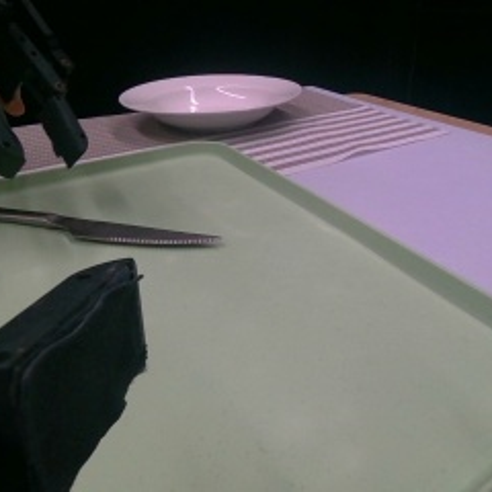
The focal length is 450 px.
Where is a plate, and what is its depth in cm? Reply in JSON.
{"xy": [210, 97], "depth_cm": 58.2}
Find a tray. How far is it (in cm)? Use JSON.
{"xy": [306, 359], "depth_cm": 19.6}
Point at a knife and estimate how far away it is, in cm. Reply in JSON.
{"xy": [115, 234], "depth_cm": 28.1}
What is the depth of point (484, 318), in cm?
21.4
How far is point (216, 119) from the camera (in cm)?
46.9
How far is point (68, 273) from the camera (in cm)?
25.3
